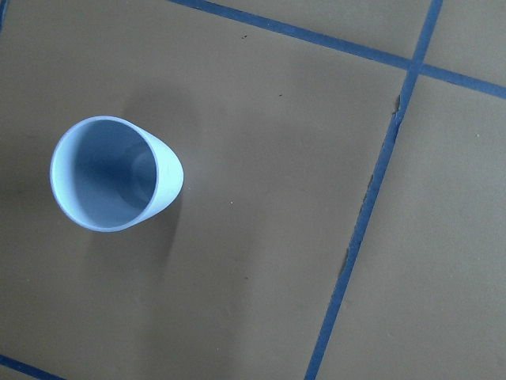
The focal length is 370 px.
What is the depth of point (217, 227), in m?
0.351
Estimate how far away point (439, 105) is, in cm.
33.3
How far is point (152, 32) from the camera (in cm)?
35.1
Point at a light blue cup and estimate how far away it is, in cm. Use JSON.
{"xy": [115, 176], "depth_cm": 32.9}
